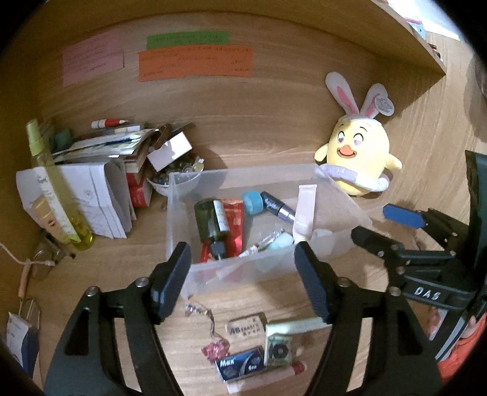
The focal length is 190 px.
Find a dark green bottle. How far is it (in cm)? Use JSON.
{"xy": [213, 228], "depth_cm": 22.6}
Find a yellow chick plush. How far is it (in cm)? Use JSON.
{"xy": [357, 156], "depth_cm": 31.5}
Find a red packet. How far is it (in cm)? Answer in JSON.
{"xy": [234, 206], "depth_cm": 28.4}
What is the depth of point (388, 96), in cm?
29.1
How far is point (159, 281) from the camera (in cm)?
7.3
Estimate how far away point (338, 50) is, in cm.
28.2
